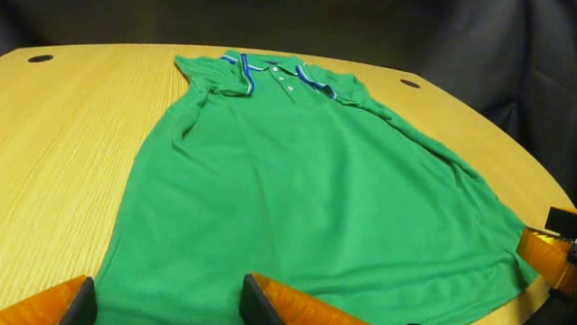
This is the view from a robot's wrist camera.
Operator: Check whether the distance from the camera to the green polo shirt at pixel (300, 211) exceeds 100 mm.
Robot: Yes.
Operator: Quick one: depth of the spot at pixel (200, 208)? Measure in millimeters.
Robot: About 213 mm.
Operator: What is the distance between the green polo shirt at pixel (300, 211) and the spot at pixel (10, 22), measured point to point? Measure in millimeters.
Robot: About 791 mm.
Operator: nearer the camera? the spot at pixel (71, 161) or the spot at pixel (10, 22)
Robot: The spot at pixel (71, 161).
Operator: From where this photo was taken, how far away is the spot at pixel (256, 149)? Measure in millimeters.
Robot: About 296 mm.
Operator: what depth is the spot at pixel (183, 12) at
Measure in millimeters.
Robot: About 564 mm.
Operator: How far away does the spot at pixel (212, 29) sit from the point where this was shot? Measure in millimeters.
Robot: About 608 mm.
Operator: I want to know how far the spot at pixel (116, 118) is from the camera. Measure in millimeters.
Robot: About 291 mm.
